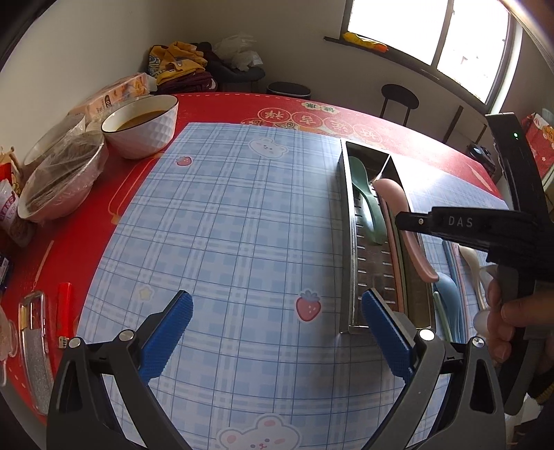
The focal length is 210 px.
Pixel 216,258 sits 213 mm from the camera.
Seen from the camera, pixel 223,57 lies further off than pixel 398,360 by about 680 mm.
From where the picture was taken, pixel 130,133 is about 240 mm away.
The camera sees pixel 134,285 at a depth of 182 mm.
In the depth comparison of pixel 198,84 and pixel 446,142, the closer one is pixel 198,84.
